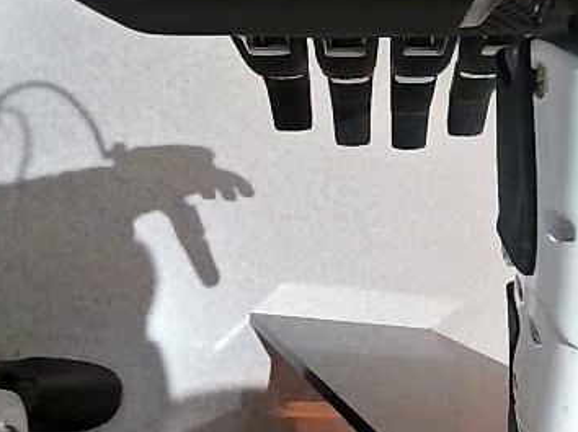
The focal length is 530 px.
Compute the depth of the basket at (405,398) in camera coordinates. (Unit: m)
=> 0.396 meters
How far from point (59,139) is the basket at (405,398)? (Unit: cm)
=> 43.2 centimeters
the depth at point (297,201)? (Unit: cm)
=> 66.7 centimeters
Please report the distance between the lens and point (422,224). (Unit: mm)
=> 721 millimeters
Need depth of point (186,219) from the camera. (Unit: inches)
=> 24.4 inches
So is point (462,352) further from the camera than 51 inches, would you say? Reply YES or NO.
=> NO
